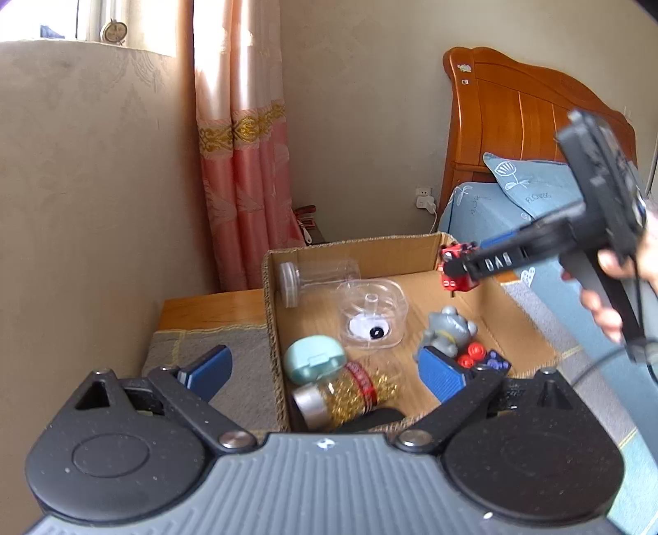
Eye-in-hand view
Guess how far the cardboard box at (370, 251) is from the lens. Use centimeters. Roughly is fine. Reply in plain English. Around 39 centimeters.
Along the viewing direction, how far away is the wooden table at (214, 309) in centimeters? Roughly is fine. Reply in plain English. Close to 38 centimeters.
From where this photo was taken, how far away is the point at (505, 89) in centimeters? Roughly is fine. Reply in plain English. Close to 100 centimeters.
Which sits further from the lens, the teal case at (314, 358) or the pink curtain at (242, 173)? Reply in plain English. The pink curtain is deeper.
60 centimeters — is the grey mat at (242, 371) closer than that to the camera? Yes.
